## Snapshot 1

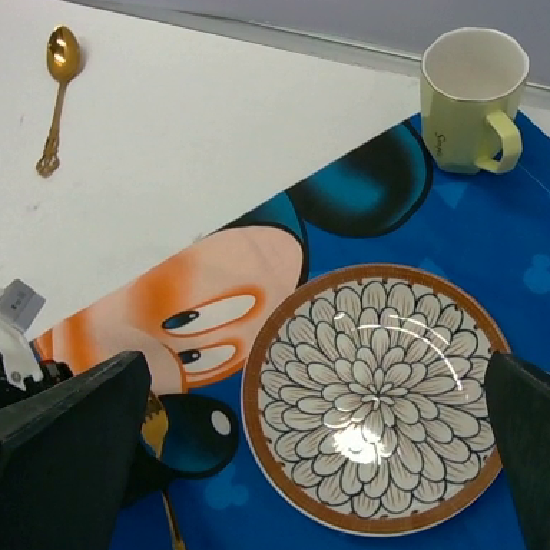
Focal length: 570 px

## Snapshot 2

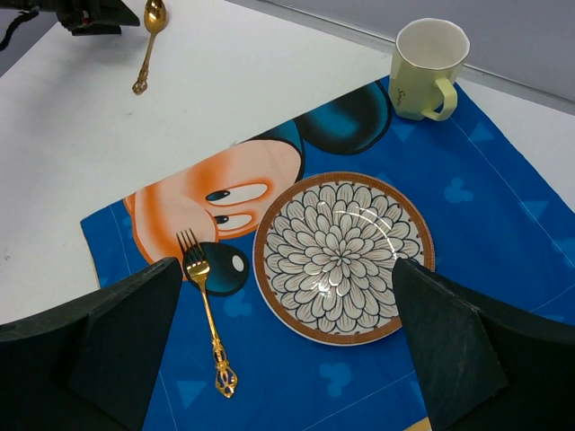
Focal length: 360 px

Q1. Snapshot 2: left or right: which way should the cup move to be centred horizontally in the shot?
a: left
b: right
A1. a

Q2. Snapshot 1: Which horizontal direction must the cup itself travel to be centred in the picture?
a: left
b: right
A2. a

